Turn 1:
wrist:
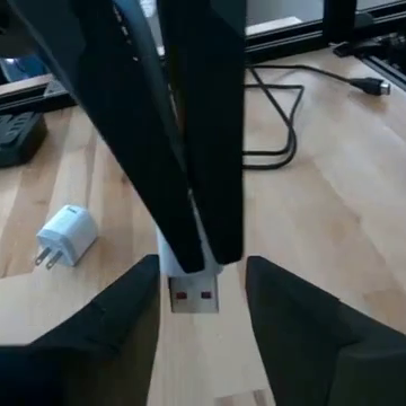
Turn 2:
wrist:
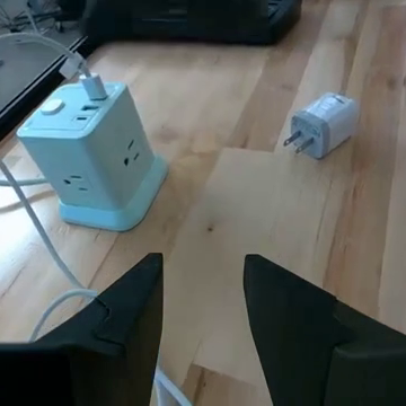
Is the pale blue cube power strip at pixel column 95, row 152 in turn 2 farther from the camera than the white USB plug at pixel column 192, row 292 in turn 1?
yes
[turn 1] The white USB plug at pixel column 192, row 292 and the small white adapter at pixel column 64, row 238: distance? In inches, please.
8.9in
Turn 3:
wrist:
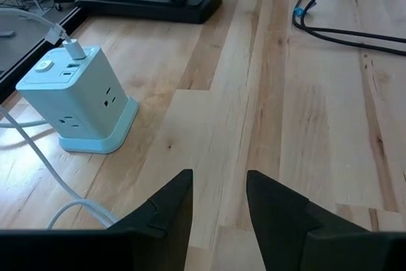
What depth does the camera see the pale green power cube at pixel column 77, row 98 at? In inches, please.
8.6in
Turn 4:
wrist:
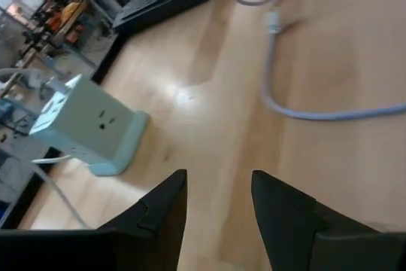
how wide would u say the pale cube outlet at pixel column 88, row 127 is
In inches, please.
4.1in
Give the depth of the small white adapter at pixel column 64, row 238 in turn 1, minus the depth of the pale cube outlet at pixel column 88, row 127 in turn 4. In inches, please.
1.7in
